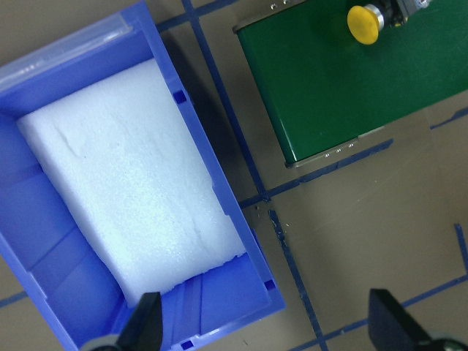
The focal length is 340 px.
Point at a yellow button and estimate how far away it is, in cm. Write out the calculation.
Position in the image: (363, 21)
Opposite edges: (348, 25), (379, 25)
Span in the image = 379 - 348 = 31 px
Actual span ≈ 2.9 cm
Depth = focal length · actual span / span in the image = 340 · 2.9 / 31 = 31.8 cm
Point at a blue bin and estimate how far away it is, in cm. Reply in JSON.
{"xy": [70, 285], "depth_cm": 34.4}
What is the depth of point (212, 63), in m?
0.398
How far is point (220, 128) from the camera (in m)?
0.416
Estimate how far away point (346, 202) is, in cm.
45.6
